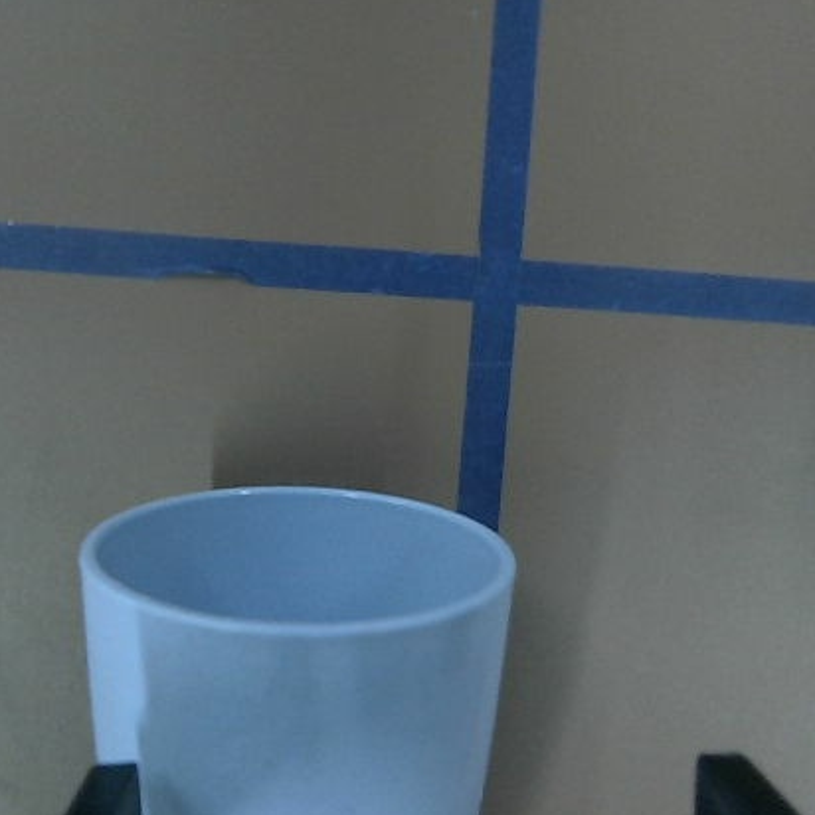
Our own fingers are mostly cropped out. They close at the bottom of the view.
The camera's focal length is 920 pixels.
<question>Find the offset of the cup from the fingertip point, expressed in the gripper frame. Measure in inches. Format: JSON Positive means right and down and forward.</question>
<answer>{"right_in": -0.8, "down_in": -1.3, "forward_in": -0.9}</answer>
